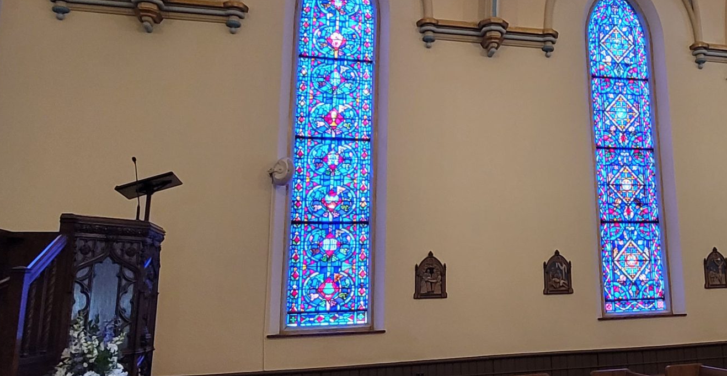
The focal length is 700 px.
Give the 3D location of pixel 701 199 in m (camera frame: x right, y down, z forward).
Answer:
(4.02, 0.15, 7.86)

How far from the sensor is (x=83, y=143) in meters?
7.01

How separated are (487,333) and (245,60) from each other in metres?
3.78

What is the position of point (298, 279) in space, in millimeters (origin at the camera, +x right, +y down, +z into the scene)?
(-622, 908, 7270)

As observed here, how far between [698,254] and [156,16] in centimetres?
646

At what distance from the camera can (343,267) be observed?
7358 mm

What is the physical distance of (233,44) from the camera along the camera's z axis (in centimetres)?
737

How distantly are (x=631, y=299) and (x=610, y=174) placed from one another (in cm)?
146

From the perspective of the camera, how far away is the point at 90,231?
5174 millimetres

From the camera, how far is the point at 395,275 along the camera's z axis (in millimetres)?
7203

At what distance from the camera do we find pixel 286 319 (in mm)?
7175

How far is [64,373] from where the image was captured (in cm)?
442

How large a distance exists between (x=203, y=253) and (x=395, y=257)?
6.12ft

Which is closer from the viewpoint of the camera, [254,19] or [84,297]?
[84,297]

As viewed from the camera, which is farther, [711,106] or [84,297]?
[711,106]

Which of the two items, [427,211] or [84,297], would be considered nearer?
[84,297]

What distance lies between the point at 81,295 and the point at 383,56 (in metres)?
4.03

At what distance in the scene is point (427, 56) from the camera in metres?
7.64

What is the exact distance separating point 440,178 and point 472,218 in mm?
542

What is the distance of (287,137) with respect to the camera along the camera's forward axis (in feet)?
24.3

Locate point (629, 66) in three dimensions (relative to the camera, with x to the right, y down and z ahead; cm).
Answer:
(332, -151, 826)
